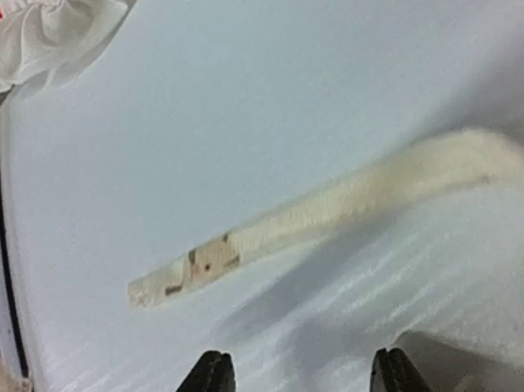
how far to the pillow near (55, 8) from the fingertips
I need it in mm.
199
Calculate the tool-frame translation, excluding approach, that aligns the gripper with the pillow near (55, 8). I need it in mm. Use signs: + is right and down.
[-122, -53]
